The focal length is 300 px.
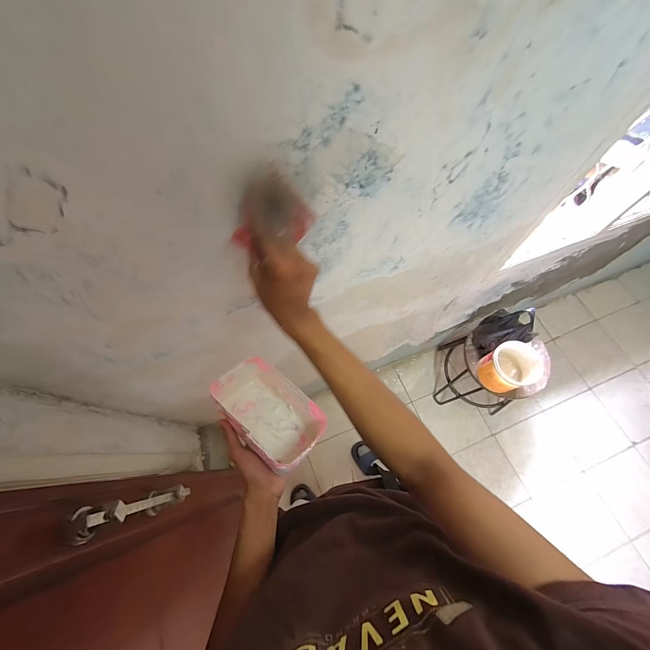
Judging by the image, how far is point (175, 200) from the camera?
1.176ft

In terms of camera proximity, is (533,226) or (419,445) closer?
(419,445)

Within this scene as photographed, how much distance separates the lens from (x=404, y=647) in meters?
0.202

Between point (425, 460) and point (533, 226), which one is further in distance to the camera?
point (533, 226)

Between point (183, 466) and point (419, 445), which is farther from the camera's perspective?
point (183, 466)

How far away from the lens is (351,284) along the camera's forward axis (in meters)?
0.705

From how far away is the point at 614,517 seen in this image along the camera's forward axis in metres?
1.373

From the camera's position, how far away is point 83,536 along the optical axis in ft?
1.474

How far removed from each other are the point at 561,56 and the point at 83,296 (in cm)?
72.2

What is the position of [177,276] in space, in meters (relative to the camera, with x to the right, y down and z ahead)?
(-0.228, -0.075, 0.466)

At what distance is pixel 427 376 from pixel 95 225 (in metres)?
1.601

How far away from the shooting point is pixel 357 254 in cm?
60.2

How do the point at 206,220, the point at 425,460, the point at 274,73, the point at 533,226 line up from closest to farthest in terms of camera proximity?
1. the point at 274,73
2. the point at 425,460
3. the point at 206,220
4. the point at 533,226

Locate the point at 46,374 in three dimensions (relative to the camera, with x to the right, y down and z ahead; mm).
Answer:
(-544, 97, 588)

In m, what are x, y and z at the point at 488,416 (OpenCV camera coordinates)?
(0.826, 0.459, 1.518)

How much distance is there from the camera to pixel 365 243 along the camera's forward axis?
577 millimetres

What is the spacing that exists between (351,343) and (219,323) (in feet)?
2.035

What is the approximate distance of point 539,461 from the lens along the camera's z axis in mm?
1462

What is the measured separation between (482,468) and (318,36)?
5.145 feet

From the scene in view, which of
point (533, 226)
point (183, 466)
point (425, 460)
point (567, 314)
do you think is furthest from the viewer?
point (567, 314)

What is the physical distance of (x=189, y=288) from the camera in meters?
0.501

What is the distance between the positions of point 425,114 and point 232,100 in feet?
0.779

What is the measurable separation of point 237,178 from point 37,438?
0.622 metres
